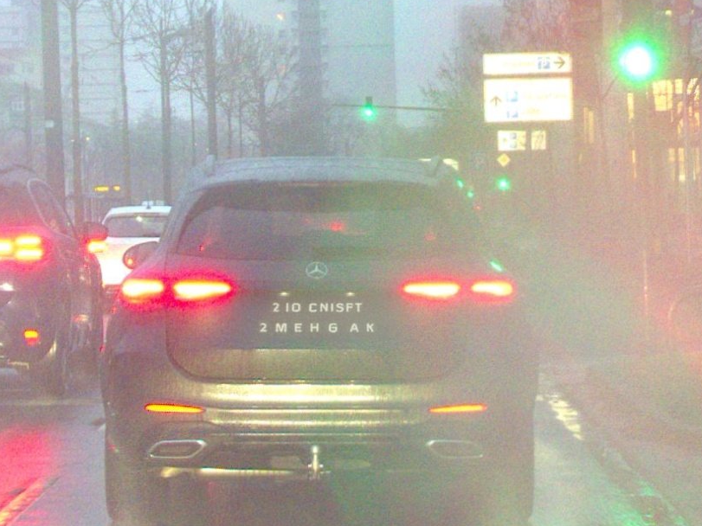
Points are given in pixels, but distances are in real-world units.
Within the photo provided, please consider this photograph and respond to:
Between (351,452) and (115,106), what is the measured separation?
167 centimetres

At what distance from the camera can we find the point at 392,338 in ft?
39.2

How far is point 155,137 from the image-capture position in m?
11.9

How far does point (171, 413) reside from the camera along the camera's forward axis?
468 inches

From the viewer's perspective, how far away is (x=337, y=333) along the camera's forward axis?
11900 millimetres

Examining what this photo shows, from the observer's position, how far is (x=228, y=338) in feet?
39.0

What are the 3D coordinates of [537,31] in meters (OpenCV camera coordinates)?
(4.19, -5.17, 66.65)

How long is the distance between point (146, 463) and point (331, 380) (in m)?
0.81

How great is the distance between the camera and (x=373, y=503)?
11.8 meters

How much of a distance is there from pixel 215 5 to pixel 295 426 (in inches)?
67.3

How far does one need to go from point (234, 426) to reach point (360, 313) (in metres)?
0.68

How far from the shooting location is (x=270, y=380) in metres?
11.9

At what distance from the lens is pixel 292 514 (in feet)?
38.7

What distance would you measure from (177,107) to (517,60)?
55.1 metres

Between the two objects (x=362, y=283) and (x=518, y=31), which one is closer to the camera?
(x=362, y=283)

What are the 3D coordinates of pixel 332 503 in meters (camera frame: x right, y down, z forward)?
(-0.07, 0.95, 11.82)

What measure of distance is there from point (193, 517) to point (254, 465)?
32 centimetres

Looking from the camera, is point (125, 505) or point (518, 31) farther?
point (518, 31)

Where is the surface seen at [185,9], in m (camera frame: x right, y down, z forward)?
(-0.66, -1.00, 11.81)

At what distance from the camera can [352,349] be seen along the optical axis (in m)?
11.9
